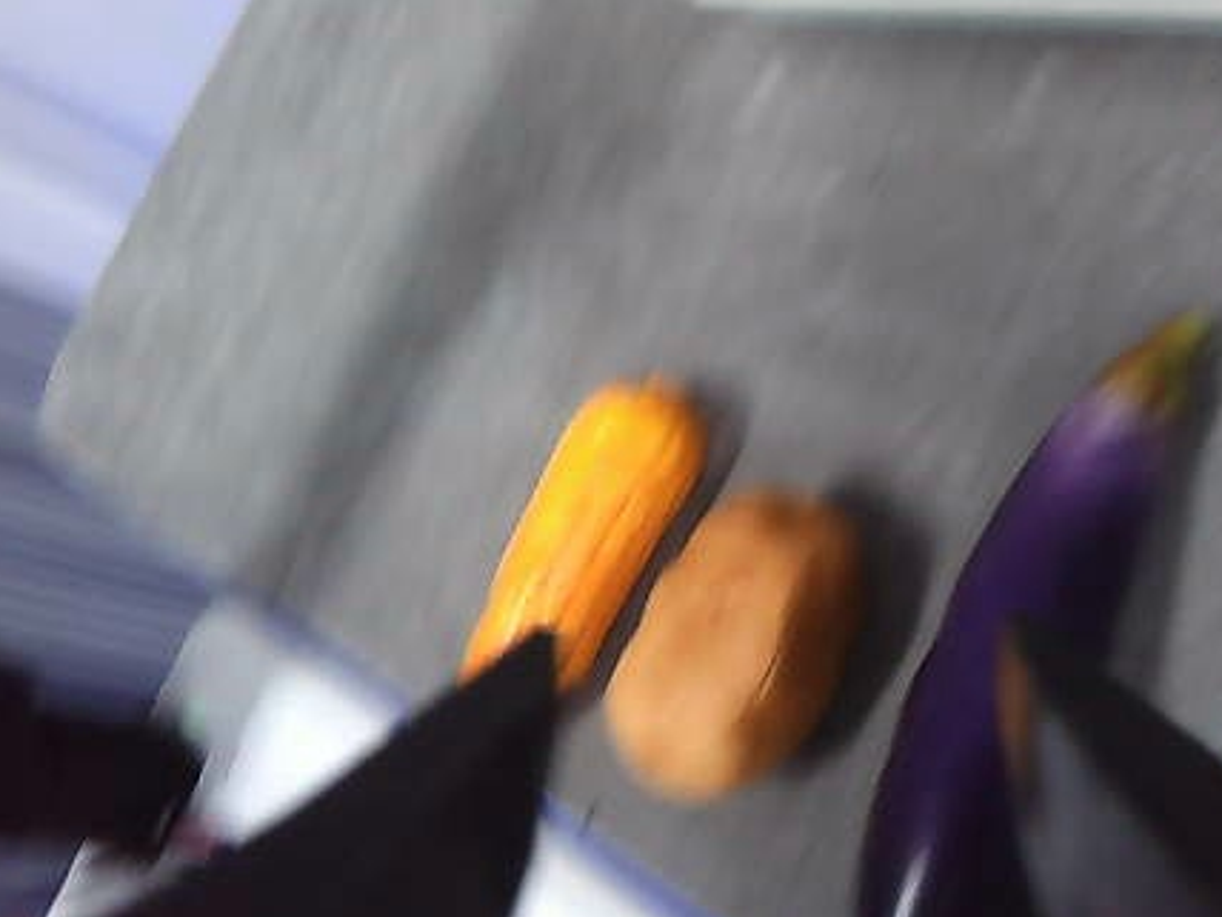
Input: Hey, how wide's the potato seen at <732, 664>? Roughly is fine. Reply in plain English.
Output: Edge to edge, the potato seen at <732, 664> spans 2 in.
Input: Actual length of the potato seen at <732, 664>, please. Roughly is fine. Reply in plain English.
Output: At its longest, the potato seen at <732, 664> measures roughly 4 in.
Input: depth from camera for the eggplant seen at <946, 915>
Roughly is fine. Reply in plain English.
Output: The estimated depth of the eggplant seen at <946, 915> from the camera is 12 in.
